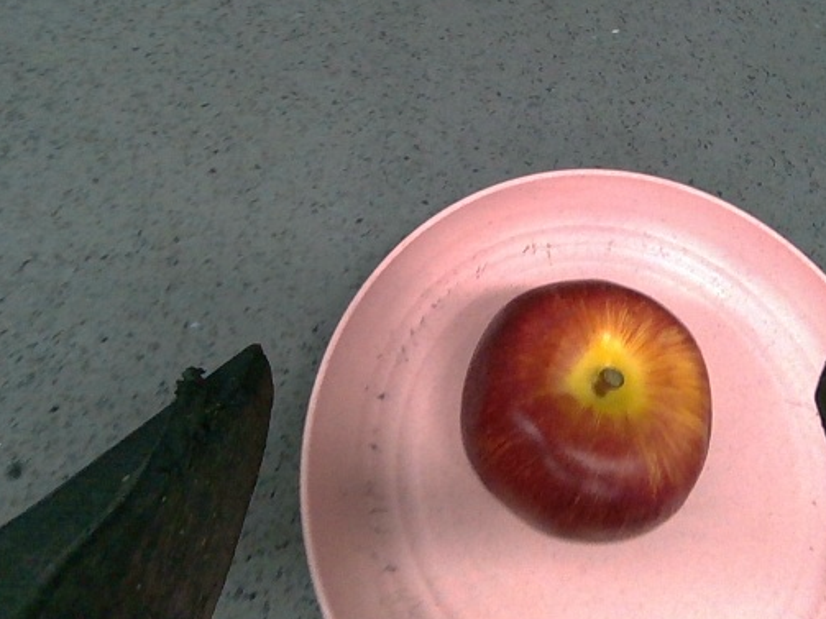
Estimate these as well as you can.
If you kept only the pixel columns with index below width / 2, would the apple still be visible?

no

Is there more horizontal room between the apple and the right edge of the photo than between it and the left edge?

no

